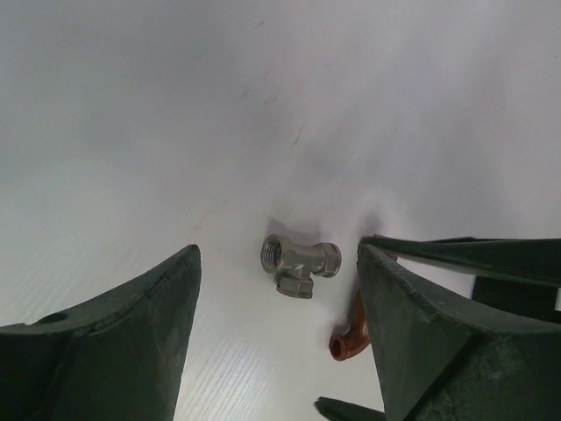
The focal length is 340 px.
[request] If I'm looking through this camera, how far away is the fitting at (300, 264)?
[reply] 22.7 centimetres
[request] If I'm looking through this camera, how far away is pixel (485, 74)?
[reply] 36.3 centimetres
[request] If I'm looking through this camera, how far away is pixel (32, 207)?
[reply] 16.0 centimetres
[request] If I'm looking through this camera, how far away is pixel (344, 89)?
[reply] 25.7 centimetres
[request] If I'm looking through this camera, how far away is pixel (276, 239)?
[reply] 22.4 centimetres
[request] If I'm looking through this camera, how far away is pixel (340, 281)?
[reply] 28.3 centimetres
